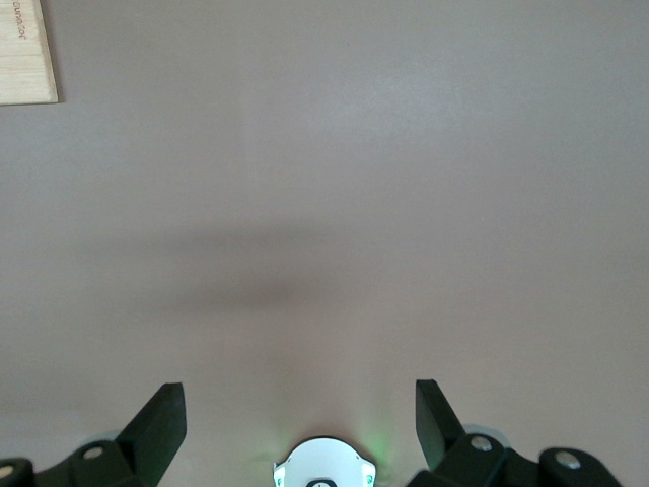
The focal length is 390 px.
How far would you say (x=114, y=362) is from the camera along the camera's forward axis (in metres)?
0.687

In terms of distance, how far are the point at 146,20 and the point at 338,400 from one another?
677 mm

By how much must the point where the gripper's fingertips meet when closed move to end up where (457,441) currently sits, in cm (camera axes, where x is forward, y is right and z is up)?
(-5.4, 4.8, 0.4)

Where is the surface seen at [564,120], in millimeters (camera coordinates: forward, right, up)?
(585, 357, 188)

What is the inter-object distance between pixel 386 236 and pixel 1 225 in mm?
625

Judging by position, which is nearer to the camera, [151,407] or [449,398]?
[151,407]

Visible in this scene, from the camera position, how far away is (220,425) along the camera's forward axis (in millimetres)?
714

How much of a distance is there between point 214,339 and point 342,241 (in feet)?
0.912

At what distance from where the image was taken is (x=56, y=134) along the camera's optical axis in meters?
0.598

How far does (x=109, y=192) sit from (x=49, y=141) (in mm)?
115

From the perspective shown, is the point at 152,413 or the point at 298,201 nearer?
the point at 152,413

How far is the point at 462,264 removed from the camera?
639mm

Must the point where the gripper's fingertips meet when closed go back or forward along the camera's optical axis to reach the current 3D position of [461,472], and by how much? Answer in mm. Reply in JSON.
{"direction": "back", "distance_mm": 71}

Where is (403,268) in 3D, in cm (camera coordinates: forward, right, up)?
(64.1, 12.4, -3.8)

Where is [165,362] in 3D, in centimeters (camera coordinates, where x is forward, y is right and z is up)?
(68.6, -28.3, -20.7)

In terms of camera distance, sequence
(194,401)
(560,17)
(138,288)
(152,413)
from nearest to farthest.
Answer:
(152,413) → (560,17) → (138,288) → (194,401)

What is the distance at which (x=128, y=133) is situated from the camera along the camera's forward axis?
59.7cm

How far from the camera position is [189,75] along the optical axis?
0.577m

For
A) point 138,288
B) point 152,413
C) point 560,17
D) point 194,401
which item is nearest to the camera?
point 152,413

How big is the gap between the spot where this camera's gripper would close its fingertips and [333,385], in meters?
0.560

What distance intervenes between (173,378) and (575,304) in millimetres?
703

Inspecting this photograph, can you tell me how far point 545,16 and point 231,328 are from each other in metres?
0.674

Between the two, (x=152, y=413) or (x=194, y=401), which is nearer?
(x=152, y=413)

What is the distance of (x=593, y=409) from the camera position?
0.696m

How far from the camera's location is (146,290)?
65.5 centimetres

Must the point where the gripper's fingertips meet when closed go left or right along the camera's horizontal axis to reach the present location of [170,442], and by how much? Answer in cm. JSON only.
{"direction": "left", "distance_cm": 4.4}

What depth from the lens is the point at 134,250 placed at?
0.639 m
